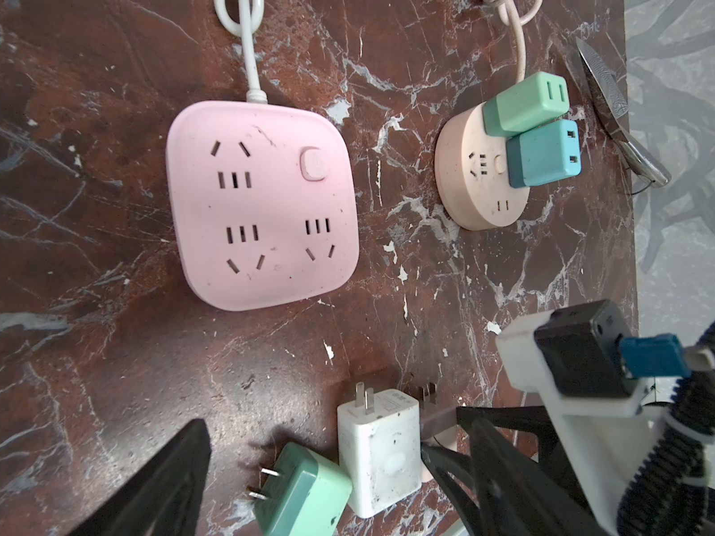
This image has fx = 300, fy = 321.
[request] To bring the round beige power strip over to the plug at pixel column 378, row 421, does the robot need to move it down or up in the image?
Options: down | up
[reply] down
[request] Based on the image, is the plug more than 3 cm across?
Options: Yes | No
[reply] Yes
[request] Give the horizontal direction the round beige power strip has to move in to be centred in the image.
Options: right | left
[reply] left
